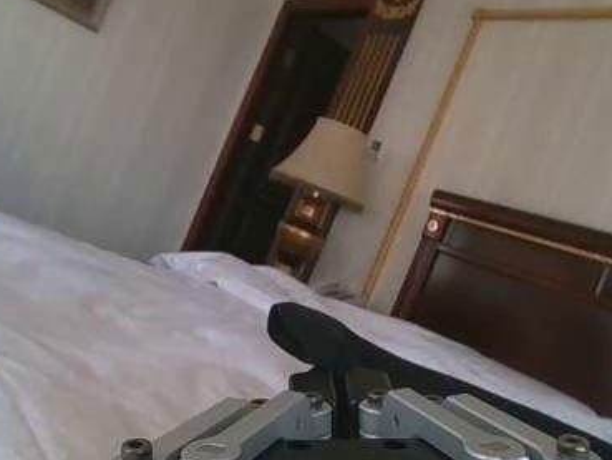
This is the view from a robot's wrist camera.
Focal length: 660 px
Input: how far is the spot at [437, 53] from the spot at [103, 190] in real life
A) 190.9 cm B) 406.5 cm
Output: A)
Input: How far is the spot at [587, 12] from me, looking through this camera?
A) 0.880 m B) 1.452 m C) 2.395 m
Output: C)
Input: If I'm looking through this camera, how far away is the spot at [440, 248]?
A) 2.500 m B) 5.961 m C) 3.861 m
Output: A)
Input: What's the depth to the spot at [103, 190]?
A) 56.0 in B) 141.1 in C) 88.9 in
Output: B)
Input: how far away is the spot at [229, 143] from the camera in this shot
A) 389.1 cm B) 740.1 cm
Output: A)
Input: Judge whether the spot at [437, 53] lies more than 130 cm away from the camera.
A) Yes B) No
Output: A)
